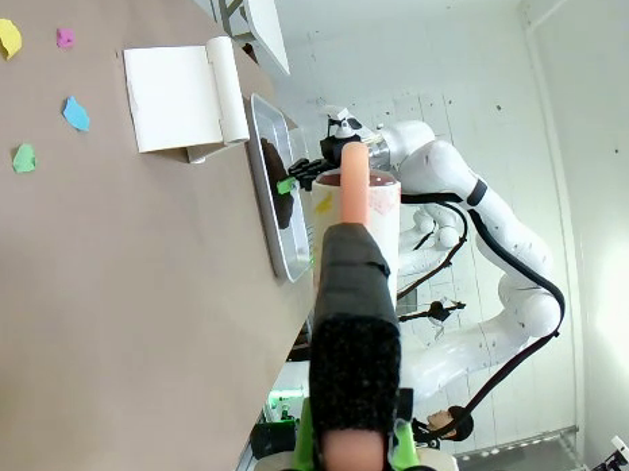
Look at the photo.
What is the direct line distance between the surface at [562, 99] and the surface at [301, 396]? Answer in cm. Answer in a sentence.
The actual distance between the surface at [562, 99] and the surface at [301, 396] is close to 319.9 cm.
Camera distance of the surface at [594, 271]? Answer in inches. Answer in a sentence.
Seen from the camera, the surface at [594, 271] lies at a depth of 128.2 in.
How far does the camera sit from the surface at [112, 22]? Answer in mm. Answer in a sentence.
The surface at [112, 22] has a depth from the camera of 404 mm.
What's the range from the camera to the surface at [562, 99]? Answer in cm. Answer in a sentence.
The distance between the lens and the surface at [562, 99] is 327.2 cm.
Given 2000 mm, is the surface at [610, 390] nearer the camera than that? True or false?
false
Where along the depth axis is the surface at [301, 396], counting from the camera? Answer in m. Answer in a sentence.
Seen from the camera, the surface at [301, 396] lies at a depth of 1.116 m.
